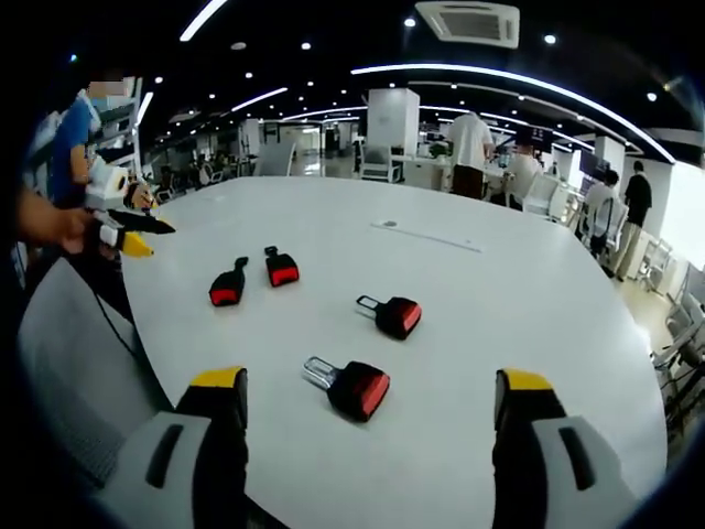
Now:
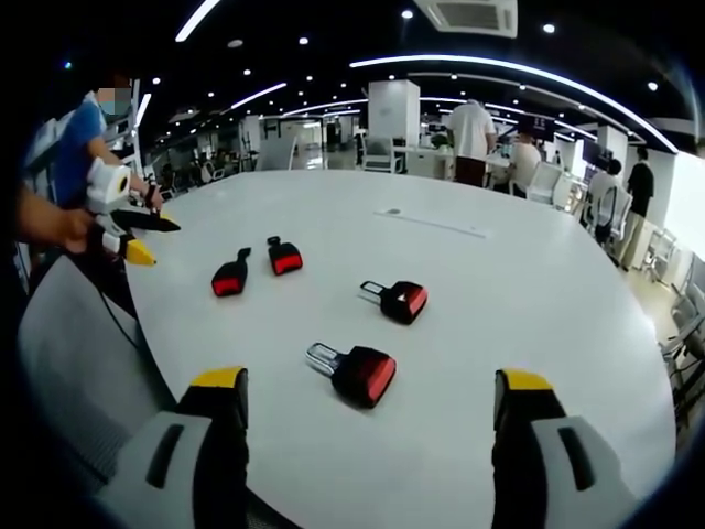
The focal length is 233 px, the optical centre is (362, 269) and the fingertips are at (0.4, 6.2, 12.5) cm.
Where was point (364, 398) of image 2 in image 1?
[358, 412]
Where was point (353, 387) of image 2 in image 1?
[348, 401]
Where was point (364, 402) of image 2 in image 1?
[358, 416]
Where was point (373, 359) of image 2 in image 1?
[368, 375]
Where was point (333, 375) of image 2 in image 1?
[329, 389]
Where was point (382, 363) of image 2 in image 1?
[376, 378]
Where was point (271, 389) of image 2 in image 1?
[269, 399]
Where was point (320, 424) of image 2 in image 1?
[316, 436]
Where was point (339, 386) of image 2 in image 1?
[335, 400]
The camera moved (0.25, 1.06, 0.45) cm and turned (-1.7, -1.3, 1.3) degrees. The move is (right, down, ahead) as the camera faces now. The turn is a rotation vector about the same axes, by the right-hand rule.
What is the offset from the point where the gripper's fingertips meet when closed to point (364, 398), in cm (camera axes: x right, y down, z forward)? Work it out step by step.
In image 1: (358, 412)
Lens distortion: too large to triangulate
Estimated depth ≈ 17.5 cm
Right of the camera ≈ 0.2 cm
Down from the camera ≈ 10.9 cm
From the fingertips = (right, down, depth) − fingertips = (0.2, 10.9, 17.5) − (0.4, 6.2, 12.5) = (-0.2, 4.7, 5.0) cm
Between the fingers? no
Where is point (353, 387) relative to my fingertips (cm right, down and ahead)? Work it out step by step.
In image 1: (348, 401)
Lens distortion: too large to triangulate
Estimated depth ≈ 18.0 cm
Right of the camera ≈ -0.8 cm
Down from the camera ≈ 10.0 cm
From the fingertips = (right, down, depth) − fingertips = (-0.8, 10.0, 18.0) − (0.4, 6.2, 12.5) = (-1.2, 3.8, 5.5) cm
Between the fingers? no
